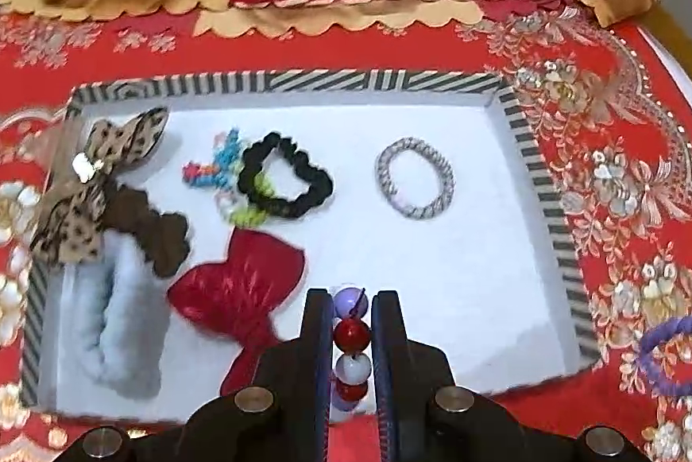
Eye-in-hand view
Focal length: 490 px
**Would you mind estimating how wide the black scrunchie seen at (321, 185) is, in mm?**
Around 60 millimetres, I'd say.

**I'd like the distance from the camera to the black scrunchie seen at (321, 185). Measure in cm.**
About 32 centimetres from the camera.

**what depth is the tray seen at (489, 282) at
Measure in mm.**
I'd estimate 308 millimetres.

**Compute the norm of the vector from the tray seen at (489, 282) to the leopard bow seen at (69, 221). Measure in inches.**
About 10 inches apart.

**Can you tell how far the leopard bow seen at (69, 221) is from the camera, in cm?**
The leopard bow seen at (69, 221) sits about 24 centimetres away.

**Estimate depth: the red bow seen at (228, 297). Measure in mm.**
261 millimetres.

